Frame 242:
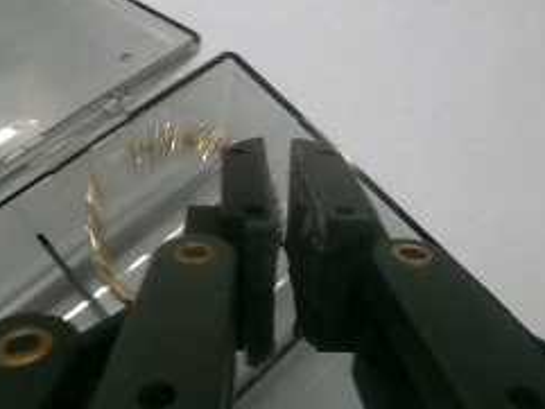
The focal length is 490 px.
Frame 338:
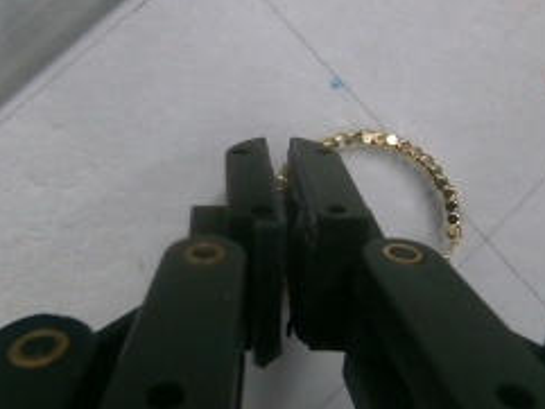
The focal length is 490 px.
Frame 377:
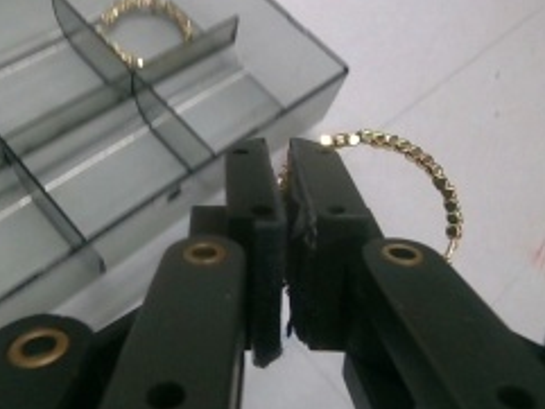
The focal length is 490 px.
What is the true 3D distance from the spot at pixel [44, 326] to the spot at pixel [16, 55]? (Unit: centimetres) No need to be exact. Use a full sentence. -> Between the spot at pixel [44, 326] and the spot at pixel [16, 55], the distance is 20 centimetres.
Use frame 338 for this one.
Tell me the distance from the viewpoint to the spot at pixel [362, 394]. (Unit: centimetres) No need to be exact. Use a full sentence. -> The camera sees the spot at pixel [362, 394] at a depth of 8 centimetres.
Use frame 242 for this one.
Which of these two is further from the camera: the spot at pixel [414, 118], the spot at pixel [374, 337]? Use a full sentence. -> Of the spot at pixel [414, 118] and the spot at pixel [374, 337], the camera is farther from the spot at pixel [414, 118].
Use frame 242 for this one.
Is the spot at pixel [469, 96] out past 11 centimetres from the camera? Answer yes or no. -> Yes.
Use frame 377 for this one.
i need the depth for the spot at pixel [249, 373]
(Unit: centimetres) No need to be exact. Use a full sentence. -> The spot at pixel [249, 373] appears at a camera distance of 18 centimetres.
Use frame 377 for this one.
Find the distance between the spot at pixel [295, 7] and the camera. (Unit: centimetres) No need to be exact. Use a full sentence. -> From where the picture was taken, the spot at pixel [295, 7] is about 28 centimetres away.
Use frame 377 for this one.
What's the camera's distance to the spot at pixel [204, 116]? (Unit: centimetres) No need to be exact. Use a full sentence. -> The estimated depth of the spot at pixel [204, 116] from the camera is 23 centimetres.
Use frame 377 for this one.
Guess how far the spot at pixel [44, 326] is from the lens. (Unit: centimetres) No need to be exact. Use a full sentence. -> By my estimate, the spot at pixel [44, 326] is 6 centimetres from the camera.
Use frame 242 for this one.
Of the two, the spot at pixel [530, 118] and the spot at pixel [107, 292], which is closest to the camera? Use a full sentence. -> Between the spot at pixel [530, 118] and the spot at pixel [107, 292], the lens is nearest to the spot at pixel [107, 292].
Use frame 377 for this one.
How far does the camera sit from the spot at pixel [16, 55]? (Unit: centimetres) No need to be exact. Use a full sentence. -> The spot at pixel [16, 55] sits 22 centimetres from the camera.
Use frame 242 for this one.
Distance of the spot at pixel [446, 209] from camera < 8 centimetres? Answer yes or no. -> No.
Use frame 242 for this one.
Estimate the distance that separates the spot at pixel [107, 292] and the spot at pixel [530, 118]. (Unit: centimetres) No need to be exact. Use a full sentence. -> The spot at pixel [530, 118] lies at a distance from the spot at pixel [107, 292] of about 16 centimetres.
